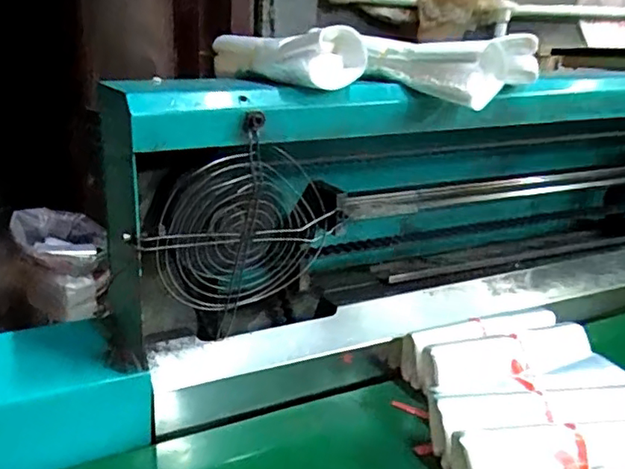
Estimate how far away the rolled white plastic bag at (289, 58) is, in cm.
58.9
